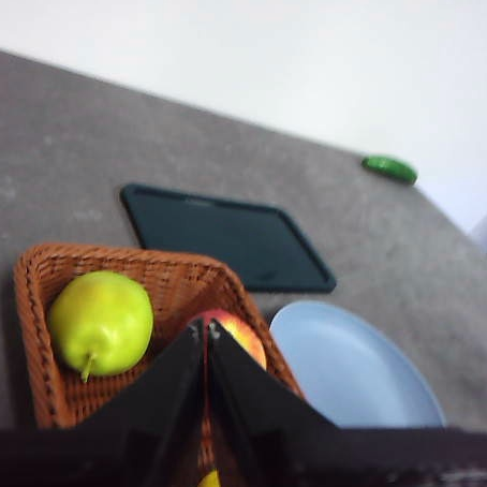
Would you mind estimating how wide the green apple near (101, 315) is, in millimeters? 68 mm
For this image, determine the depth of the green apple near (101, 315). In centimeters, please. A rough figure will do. 31 cm
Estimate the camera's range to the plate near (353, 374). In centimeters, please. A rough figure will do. 52 cm
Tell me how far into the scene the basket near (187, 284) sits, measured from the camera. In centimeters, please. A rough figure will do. 44 cm
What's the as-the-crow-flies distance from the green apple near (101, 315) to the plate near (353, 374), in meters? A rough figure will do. 0.32 m
